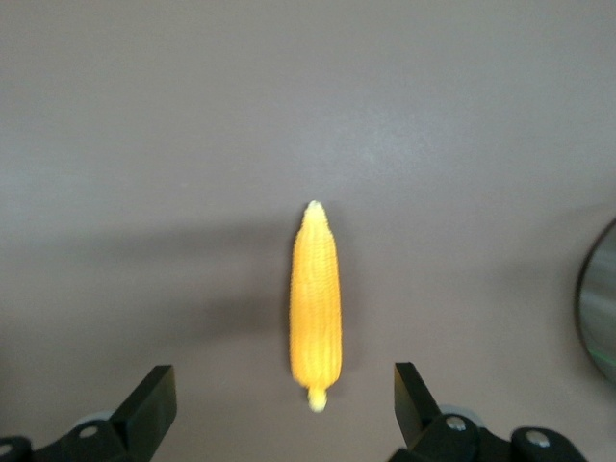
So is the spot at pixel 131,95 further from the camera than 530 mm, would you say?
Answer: no
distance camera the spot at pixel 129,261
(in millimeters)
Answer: 368 mm, roughly.
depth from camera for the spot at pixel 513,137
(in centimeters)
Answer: Looks like 36.1 cm.
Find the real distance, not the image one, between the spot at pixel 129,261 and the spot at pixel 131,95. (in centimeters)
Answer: It comes to 15.9 cm.
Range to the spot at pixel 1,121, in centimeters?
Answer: Estimated at 34.9 cm.
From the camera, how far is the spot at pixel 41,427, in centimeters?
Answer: Depth: 38.7 cm.
